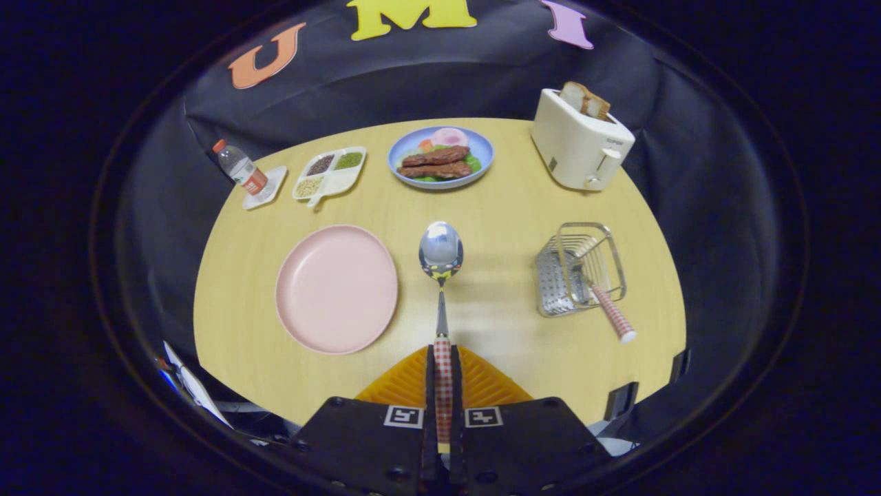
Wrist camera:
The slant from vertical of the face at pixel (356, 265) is 85°.
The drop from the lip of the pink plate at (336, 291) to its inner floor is 0.9 in.
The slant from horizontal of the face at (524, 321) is 0°.
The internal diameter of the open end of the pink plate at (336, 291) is 7.9 in.
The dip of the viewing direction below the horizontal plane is 65°.
